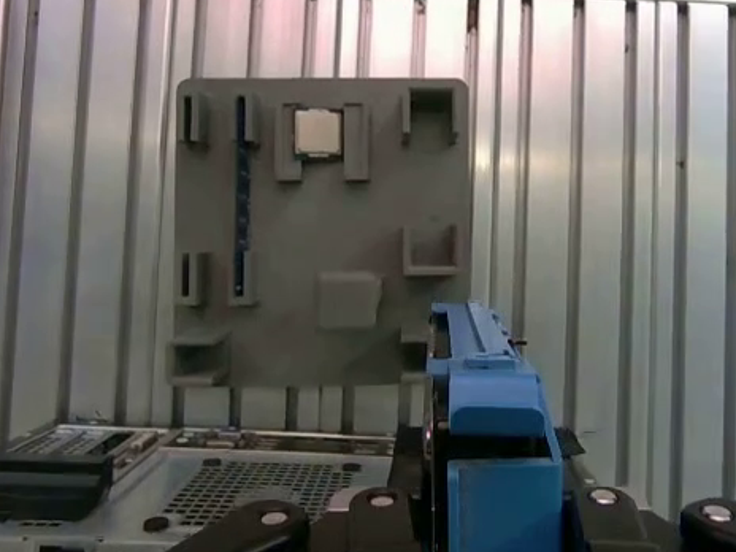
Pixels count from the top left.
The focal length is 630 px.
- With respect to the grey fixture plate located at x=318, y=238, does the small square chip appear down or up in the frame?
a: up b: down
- a
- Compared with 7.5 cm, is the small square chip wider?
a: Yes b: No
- b
